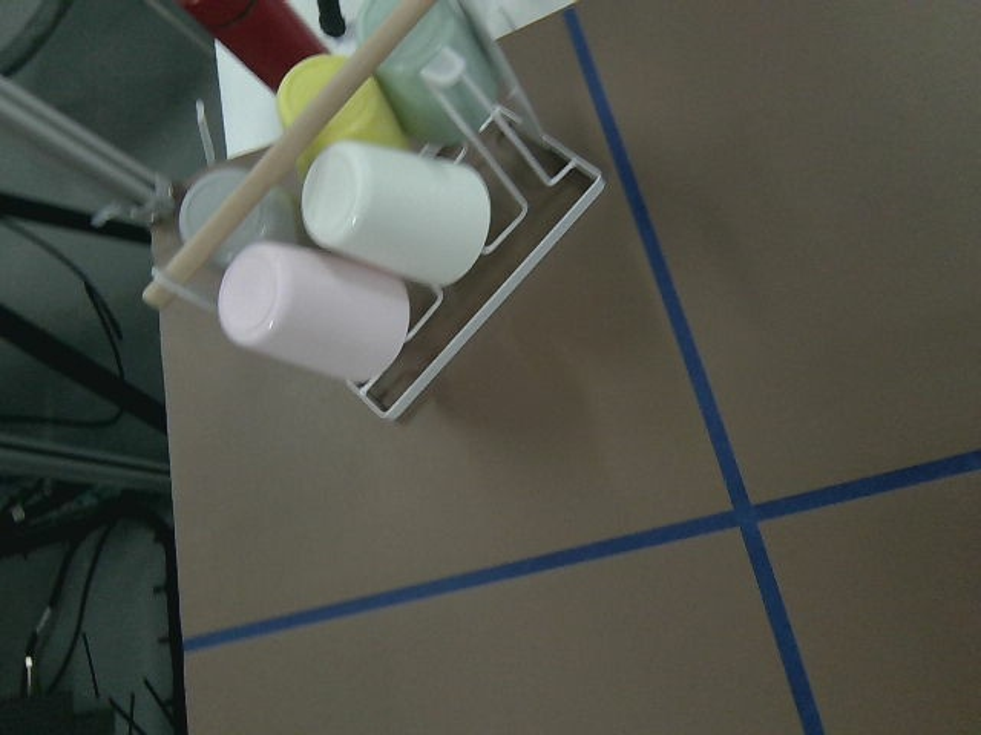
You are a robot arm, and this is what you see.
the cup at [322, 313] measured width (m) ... 0.06
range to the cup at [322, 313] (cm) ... 36
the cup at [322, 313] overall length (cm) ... 10
